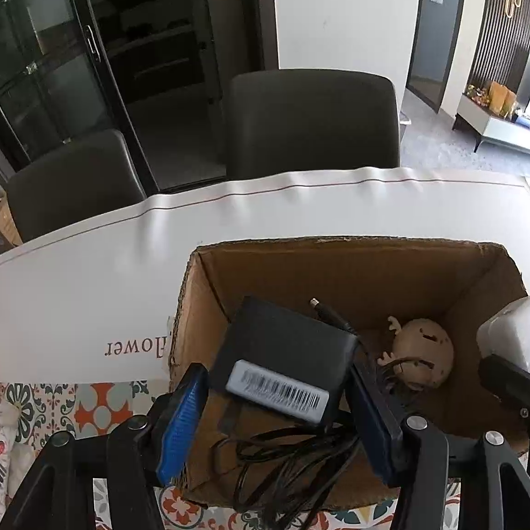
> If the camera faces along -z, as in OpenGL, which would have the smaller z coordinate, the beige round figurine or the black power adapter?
The beige round figurine.
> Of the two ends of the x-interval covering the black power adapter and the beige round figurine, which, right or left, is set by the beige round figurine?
Right.
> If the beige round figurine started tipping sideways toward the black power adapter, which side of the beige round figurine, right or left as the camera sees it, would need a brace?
Left.
